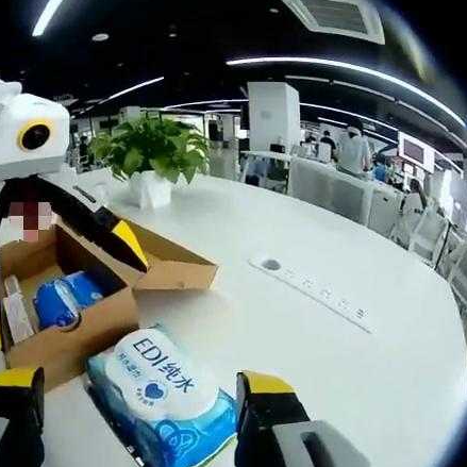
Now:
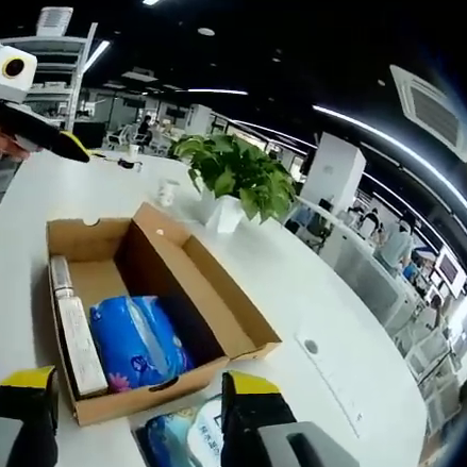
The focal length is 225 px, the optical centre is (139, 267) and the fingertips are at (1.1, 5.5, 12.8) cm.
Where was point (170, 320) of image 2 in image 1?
[94, 283]
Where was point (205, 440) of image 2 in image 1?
[123, 365]
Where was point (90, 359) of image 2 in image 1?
[25, 327]
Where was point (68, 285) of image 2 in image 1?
[18, 293]
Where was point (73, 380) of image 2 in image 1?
[11, 341]
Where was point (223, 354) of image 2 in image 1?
[125, 286]
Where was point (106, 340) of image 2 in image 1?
[42, 314]
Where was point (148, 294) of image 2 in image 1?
[75, 272]
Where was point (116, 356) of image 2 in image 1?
[48, 323]
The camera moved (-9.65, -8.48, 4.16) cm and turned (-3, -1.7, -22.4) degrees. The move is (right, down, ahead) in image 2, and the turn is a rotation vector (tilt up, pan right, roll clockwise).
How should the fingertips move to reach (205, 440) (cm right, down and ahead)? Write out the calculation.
Same point in image 1: (123, 365)
Lens distortion: too large to triangulate
Depth ≈ 14.7 cm
Right of the camera ≈ 5.8 cm
Down from the camera ≈ 15.2 cm
From the fingertips = (right, down, depth) - fingertips = (5.8, 15.2, 14.7) - (1.1, 5.5, 12.8) = (4.7, 9.7, 1.9) cm
Between the fingers? no
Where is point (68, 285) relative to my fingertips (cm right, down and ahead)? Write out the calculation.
Same point in image 1: (18, 293)
Lens distortion: too large to triangulate
Depth ≈ 31.6 cm
Right of the camera ≈ -10.4 cm
Down from the camera ≈ 2.6 cm
From the fingertips = (right, down, depth) - fingertips = (-10.4, 2.6, 31.6) - (1.1, 5.5, 12.8) = (-11.5, -2.9, 18.8) cm
Between the fingers? no
